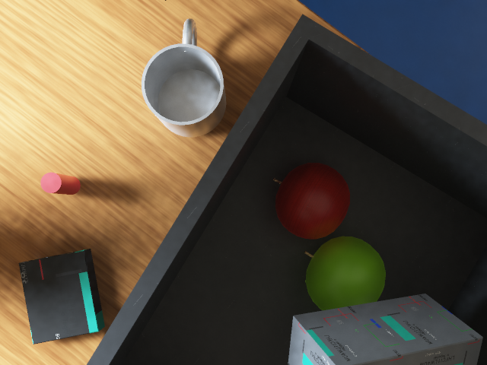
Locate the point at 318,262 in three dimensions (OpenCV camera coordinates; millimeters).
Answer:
(74, 79, 569)

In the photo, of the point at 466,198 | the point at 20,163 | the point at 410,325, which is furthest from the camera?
the point at 20,163

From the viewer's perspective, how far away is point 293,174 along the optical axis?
576 mm

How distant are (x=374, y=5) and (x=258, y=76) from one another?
0.848m

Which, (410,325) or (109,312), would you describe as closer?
(410,325)

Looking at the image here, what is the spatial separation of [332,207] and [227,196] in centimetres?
12.9

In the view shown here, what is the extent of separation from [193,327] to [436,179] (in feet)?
0.994

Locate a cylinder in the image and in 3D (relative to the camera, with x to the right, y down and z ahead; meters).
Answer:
[60,184], at (-0.181, 0.002, 0.570)

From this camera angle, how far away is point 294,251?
0.631 metres

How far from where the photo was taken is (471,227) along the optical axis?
0.633 meters

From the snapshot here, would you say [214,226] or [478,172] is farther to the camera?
[214,226]

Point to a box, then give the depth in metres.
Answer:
(62,296), 0.604 metres

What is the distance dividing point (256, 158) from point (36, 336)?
0.980 ft

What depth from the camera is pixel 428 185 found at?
63.5 centimetres

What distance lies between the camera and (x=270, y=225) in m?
0.633

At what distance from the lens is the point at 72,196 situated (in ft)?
2.088

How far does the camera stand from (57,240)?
63.4cm

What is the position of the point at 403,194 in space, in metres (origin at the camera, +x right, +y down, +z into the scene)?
(0.176, 0.013, 0.634)

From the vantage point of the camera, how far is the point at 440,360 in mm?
447
